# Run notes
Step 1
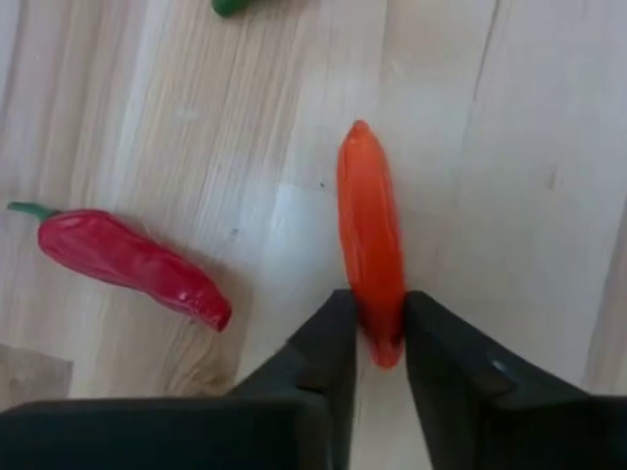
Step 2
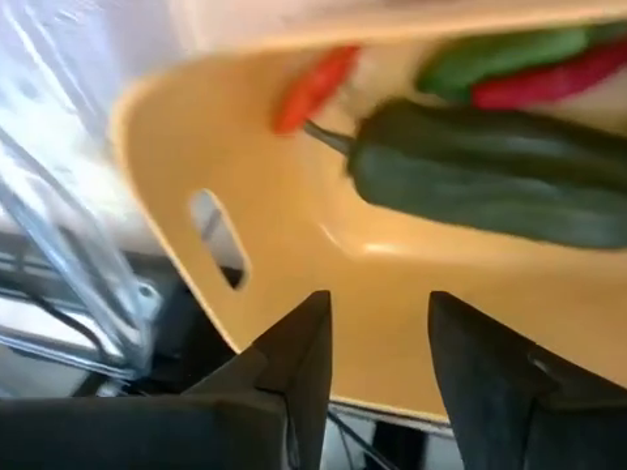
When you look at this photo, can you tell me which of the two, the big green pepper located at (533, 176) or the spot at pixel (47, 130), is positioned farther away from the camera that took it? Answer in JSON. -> {"estimate": "spot at pixel (47, 130)"}
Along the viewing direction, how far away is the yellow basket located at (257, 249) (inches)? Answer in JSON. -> {"estimate_in": 7.3}
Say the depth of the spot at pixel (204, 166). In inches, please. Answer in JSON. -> {"estimate_in": 5.9}
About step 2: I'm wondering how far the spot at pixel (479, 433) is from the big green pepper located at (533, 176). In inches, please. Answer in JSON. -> {"estimate_in": 3.6}
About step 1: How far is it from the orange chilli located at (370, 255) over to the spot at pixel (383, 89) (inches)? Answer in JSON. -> {"estimate_in": 1.6}
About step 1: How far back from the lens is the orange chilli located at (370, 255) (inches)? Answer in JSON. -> {"estimate_in": 3.9}
